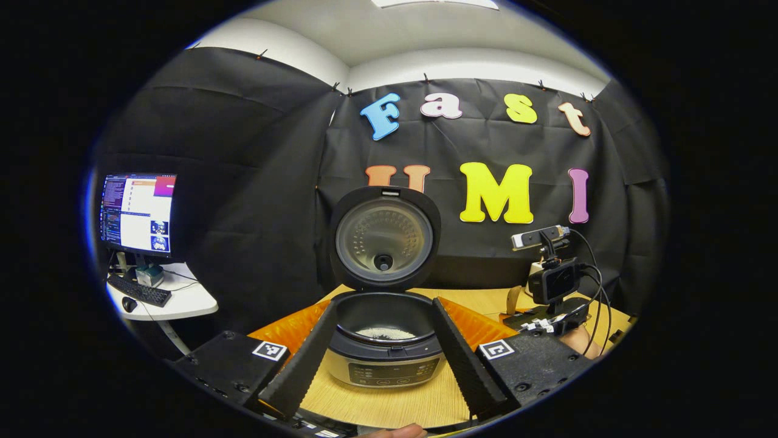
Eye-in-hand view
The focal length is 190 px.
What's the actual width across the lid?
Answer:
22.3cm.
